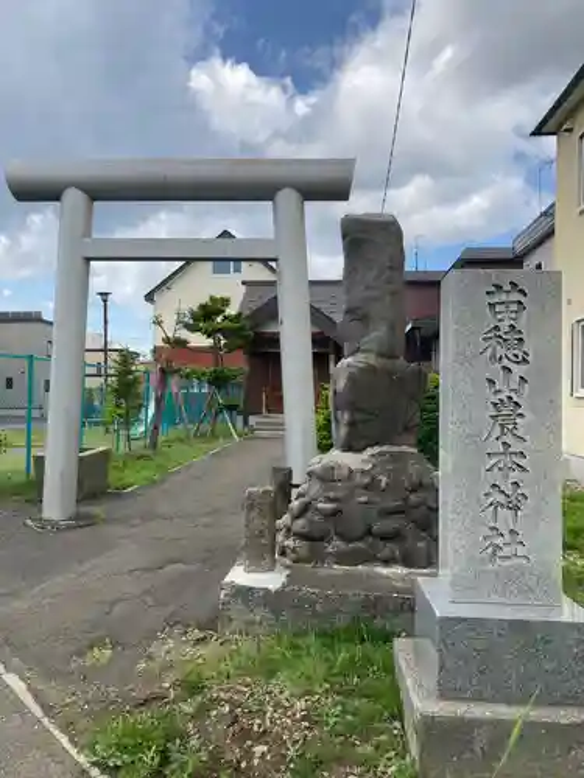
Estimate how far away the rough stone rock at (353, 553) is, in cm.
468.4
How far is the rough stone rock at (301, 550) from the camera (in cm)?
469.5
